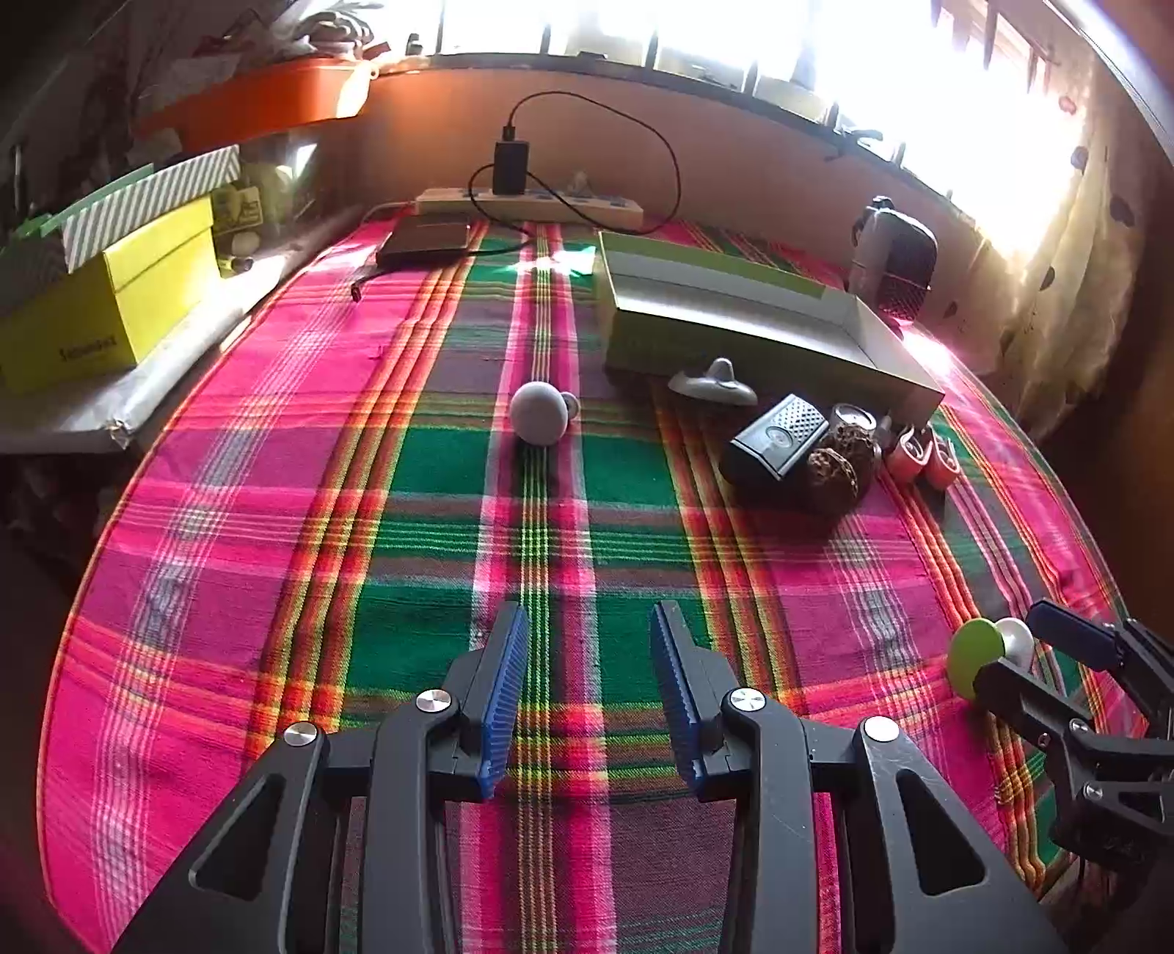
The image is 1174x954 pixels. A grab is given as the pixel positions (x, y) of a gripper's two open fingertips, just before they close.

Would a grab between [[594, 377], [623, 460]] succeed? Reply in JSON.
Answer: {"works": false, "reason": "misses"}

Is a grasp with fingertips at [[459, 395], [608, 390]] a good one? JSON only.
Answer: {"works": false, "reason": "misses"}

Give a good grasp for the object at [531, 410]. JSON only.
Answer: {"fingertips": [[453, 429], [616, 427]]}

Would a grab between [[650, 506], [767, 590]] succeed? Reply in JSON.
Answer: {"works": false, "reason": "misses"}

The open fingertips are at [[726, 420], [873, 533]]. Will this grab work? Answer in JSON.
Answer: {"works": false, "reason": "blocked"}

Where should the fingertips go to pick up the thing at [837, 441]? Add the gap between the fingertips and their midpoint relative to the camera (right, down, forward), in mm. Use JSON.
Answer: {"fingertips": [[691, 454], [793, 525]], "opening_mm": 52, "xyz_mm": [64, -4, 179]}

